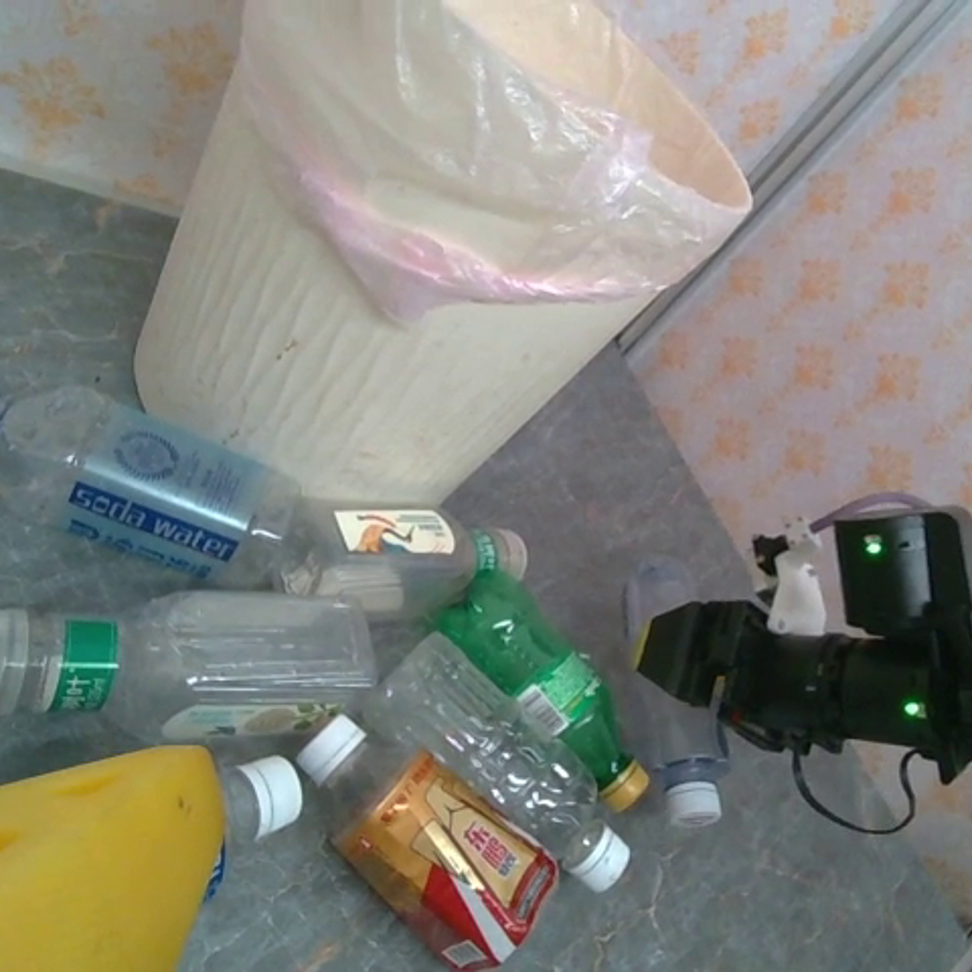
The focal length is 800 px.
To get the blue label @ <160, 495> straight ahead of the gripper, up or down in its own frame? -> down
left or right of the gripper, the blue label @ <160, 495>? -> left
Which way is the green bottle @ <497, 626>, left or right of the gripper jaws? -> left
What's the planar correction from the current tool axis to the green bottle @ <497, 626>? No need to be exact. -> left by 63 mm; down by 206 mm
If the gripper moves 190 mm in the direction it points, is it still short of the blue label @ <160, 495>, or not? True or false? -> true
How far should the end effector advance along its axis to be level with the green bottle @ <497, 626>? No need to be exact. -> around 318 mm
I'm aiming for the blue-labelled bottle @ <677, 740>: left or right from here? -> right
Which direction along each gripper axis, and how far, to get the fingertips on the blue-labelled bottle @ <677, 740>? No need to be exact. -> right by 46 mm; down by 287 mm; forward by 311 mm
